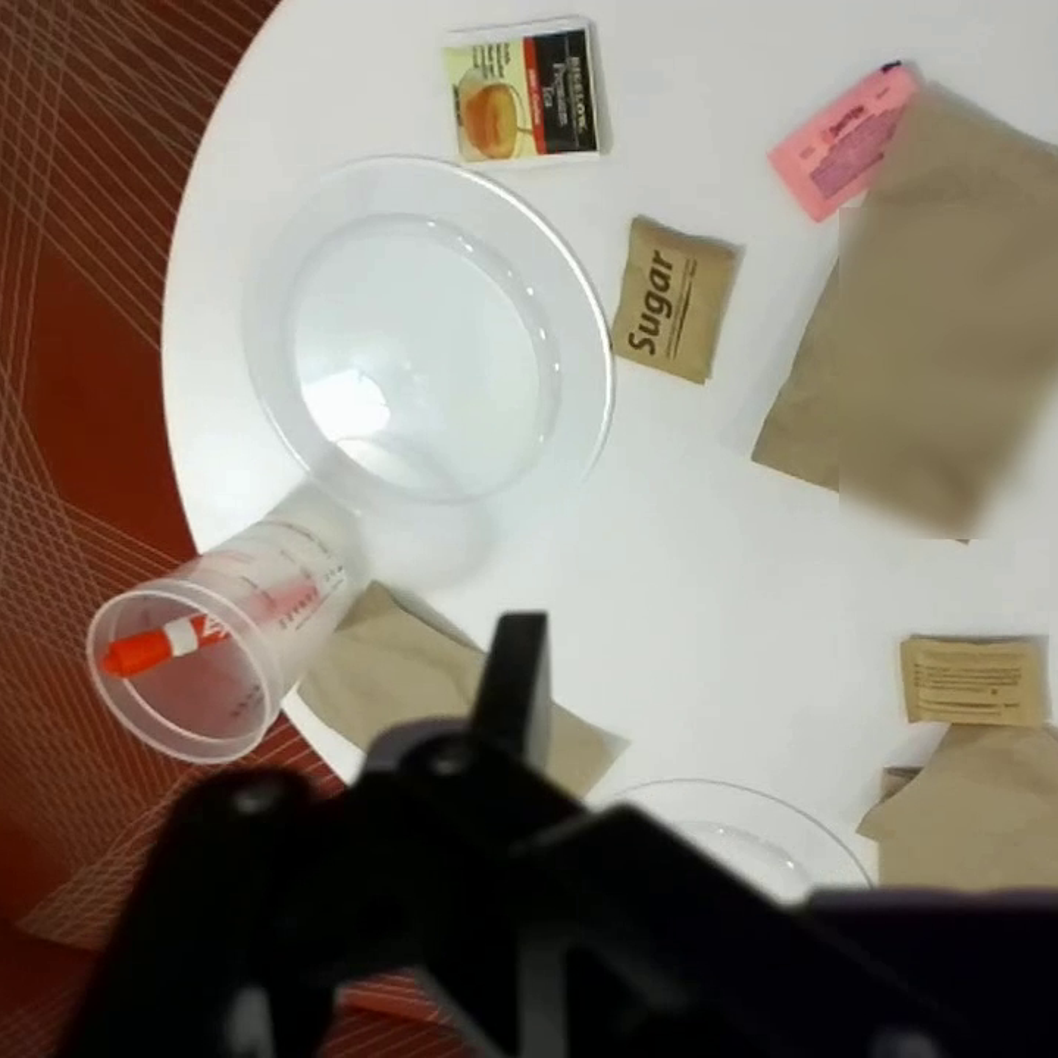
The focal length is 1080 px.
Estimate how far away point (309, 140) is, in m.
0.48
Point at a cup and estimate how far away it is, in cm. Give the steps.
Location: (204, 641)
Edge pixels: (115, 713), (360, 569)
Apparent span = √((360 − 115)² + (713 − 569)²) = 284 px
Real span ≈ 13.8 cm
Depth = focal length × real span / apparent span = 1080 × 13.8 / 284 = 52.5 cm
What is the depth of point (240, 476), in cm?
57.0
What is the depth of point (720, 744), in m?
0.58
